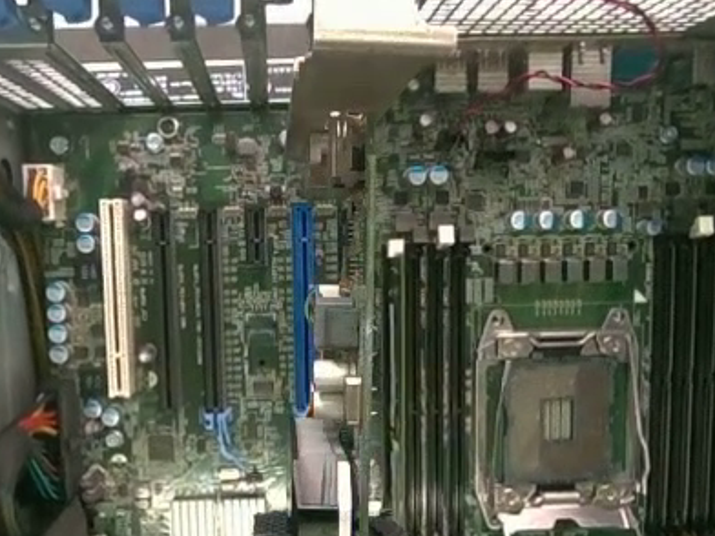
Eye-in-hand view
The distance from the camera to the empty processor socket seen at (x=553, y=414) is 0.336 m.
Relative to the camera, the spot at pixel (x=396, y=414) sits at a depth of 0.327 m.
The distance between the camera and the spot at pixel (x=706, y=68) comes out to 0.314 m.
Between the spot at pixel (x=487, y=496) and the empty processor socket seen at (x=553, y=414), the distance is 0.049 m.
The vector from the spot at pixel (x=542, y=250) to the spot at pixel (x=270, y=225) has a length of 0.123 m.
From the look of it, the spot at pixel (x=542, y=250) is 0.332 m from the camera.
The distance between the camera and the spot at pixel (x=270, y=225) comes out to 0.319 m.
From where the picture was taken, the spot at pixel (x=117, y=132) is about 0.310 m away.
